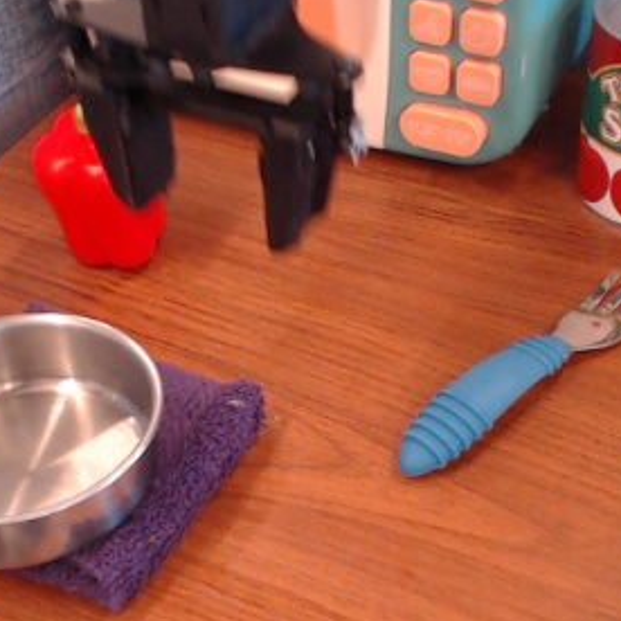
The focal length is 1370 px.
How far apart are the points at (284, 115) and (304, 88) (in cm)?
1.1
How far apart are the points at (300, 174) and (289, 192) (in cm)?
0.8
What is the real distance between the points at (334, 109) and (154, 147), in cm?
8.0
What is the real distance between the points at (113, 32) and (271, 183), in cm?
6.4
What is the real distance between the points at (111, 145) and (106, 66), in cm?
2.5
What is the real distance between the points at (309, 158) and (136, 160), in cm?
7.0
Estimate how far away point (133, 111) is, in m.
0.432
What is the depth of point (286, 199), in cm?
41.5
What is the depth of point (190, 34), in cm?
39.3
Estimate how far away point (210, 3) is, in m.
0.382
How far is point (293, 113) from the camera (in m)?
0.402
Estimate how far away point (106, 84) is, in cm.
42.1
